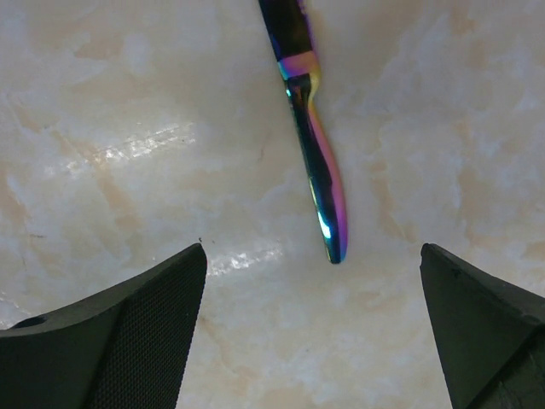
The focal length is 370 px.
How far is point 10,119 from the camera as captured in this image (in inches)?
7.44

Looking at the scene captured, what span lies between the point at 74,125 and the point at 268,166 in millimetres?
96

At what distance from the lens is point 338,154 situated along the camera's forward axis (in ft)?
0.645

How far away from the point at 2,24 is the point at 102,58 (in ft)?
0.136

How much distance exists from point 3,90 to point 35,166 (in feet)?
0.119

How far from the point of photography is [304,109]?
186 mm

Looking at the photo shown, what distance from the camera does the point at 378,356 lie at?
0.249m

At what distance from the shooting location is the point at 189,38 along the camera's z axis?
0.578ft

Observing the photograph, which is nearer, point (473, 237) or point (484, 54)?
point (484, 54)

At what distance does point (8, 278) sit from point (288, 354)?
0.170m

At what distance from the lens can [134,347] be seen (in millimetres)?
94

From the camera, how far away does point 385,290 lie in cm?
22.9

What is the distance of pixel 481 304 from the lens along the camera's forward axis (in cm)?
8.8

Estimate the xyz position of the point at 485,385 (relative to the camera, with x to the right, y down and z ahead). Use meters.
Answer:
(0.053, 0.045, 0.086)

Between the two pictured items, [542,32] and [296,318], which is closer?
[542,32]

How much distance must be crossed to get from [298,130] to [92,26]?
0.104 m

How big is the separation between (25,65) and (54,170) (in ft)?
0.163

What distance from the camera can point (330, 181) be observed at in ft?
0.656

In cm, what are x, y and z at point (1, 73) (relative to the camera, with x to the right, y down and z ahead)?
(-12.3, -6.0, 18.1)

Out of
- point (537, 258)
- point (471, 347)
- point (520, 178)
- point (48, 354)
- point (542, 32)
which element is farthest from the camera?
point (537, 258)

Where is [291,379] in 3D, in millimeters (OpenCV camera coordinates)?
(13, 121, 254)

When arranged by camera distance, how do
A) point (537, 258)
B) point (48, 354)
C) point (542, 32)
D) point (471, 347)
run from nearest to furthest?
point (48, 354) < point (471, 347) < point (542, 32) < point (537, 258)

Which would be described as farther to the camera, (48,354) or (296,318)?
(296,318)
